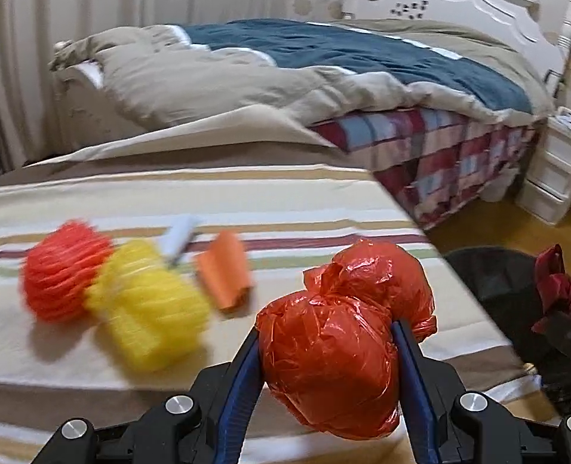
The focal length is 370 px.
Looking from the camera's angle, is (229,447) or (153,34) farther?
(153,34)

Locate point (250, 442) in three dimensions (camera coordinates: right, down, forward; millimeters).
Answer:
(-19, 99, 153)

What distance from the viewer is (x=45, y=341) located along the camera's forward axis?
18.5 centimetres

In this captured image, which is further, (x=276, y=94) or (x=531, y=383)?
(x=276, y=94)

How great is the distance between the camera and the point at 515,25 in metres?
1.51

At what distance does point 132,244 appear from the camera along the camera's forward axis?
7.37 inches

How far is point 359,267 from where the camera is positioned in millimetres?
117

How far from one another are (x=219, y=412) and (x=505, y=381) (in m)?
0.18

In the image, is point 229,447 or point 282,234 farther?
point 282,234

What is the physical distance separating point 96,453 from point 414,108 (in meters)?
0.78

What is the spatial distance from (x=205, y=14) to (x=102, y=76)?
1531 mm

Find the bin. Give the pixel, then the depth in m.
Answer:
(496,272), 0.406 m

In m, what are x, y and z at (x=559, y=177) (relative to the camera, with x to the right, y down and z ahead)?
(1.342, -0.286, 1.431)

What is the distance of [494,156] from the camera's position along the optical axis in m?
1.15

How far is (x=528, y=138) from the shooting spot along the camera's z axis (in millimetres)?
1463

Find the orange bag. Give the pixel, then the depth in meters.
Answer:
[335, 355], 0.091 meters

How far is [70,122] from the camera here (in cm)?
133.9

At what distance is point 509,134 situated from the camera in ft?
3.96

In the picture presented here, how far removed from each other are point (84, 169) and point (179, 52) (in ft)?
1.37
